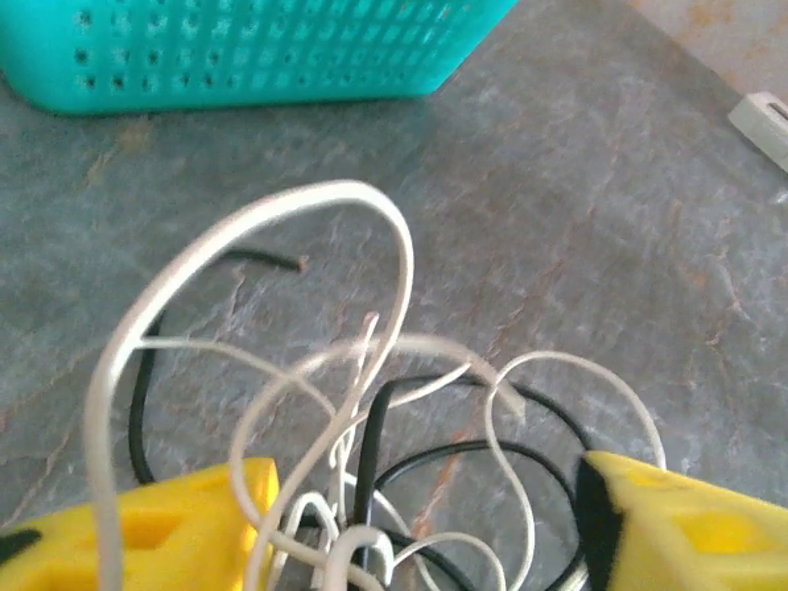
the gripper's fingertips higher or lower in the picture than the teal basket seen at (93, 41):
Lower.
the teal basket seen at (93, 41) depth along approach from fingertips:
10.8 centimetres.
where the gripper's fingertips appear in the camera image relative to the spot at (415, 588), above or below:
Above.
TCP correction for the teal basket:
10.4 centimetres to the left, 7.2 centimetres up.
